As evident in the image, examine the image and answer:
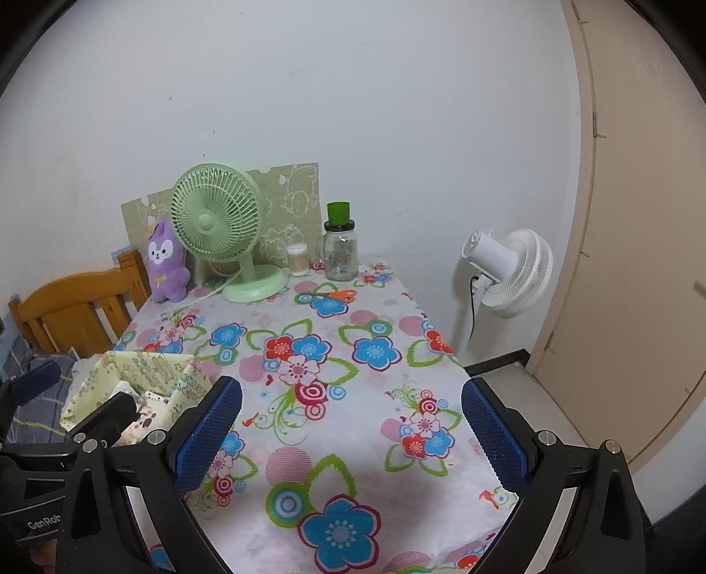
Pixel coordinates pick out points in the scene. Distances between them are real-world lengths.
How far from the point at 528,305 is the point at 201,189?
825 millimetres

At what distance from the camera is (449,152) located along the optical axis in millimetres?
673

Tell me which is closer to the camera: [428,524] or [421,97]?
[428,524]

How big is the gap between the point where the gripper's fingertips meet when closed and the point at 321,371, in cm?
29.6

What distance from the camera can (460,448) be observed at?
281 mm

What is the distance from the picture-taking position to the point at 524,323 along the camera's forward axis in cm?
113.7

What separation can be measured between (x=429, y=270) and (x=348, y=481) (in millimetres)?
734

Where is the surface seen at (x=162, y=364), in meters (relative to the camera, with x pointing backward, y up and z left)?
(-0.306, -0.087, 0.262)

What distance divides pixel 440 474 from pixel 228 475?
9.90 inches

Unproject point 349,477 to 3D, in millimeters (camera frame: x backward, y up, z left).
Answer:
(-263, -198, 1)

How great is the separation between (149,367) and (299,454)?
249 millimetres

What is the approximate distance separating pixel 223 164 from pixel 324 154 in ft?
0.98

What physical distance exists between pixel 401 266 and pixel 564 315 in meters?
0.86

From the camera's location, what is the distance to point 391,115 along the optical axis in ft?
1.95

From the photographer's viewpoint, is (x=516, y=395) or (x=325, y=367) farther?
(x=516, y=395)

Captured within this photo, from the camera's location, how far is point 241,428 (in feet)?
1.04

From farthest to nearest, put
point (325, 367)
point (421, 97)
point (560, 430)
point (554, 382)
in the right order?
point (554, 382), point (560, 430), point (421, 97), point (325, 367)

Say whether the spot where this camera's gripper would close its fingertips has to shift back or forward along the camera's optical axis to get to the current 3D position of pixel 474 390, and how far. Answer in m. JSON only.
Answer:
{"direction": "back", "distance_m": 0.032}

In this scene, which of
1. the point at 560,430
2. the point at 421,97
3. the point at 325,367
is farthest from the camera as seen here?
the point at 560,430

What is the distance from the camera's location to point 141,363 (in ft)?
1.00

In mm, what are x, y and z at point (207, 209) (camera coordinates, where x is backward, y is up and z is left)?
(-441, 176, 270)

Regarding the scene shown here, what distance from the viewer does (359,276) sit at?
0.68m

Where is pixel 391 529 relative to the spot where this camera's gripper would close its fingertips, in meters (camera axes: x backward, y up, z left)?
(-0.075, -0.196, -0.041)

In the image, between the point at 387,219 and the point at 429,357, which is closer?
the point at 429,357

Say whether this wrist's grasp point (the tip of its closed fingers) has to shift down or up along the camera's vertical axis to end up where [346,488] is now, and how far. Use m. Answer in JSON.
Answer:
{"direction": "down", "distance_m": 0.169}

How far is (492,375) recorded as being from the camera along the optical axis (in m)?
1.27

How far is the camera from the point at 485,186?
748 mm
